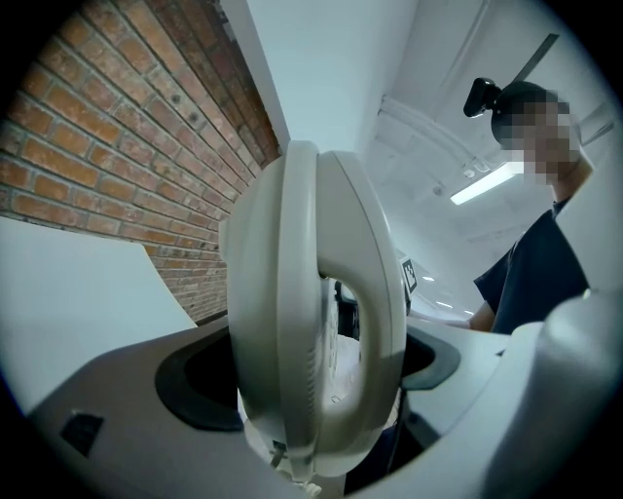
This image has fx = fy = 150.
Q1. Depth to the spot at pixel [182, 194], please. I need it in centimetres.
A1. 41.3 centimetres.

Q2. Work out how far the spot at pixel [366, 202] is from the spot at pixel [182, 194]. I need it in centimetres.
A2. 63.4 centimetres.

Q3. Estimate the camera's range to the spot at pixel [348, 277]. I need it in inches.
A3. 2.4 inches.

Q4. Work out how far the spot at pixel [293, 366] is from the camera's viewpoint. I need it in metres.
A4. 0.051 metres.

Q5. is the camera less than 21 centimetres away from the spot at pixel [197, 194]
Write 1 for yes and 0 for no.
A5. 0

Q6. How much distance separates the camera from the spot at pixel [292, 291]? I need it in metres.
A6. 0.056 metres.

